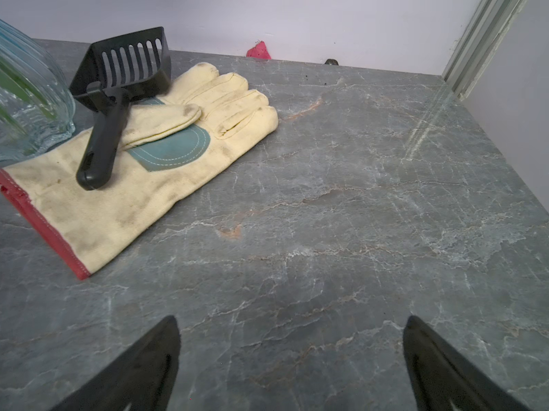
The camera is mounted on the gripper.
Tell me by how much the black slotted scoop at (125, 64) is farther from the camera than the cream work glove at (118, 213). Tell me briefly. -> About 105mm further away.
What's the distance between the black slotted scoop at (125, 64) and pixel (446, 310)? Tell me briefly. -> Somewhere around 398mm.
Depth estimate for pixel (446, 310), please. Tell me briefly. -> About 157mm from the camera.
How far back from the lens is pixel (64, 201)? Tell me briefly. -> That's 184mm.
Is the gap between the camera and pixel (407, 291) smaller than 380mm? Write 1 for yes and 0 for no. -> 1
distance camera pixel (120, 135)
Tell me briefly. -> Depth: 218mm.
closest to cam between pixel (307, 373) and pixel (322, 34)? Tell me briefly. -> Pixel (307, 373) is the nearer one.
